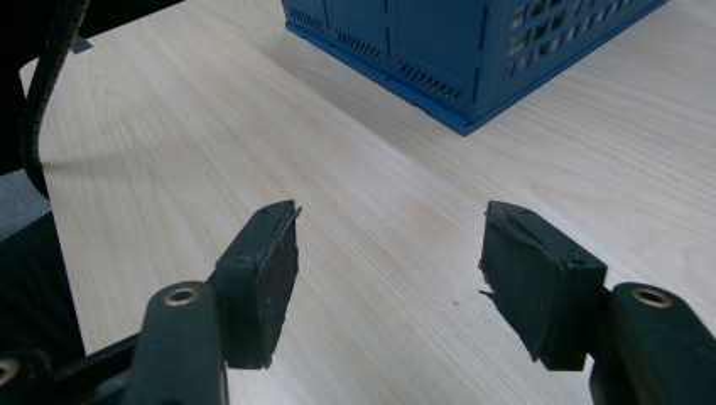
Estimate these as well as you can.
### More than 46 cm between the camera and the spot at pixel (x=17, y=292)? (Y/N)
N.

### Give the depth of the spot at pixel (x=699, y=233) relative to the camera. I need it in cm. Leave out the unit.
18.0

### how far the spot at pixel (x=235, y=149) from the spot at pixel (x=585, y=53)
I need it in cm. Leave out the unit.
27.6

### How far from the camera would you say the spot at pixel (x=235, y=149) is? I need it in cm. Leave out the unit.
27.0

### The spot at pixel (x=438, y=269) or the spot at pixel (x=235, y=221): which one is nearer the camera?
spot at pixel (x=438, y=269)

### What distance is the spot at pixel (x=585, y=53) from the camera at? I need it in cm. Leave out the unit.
28.1

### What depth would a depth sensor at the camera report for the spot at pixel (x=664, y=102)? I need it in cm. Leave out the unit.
24.3

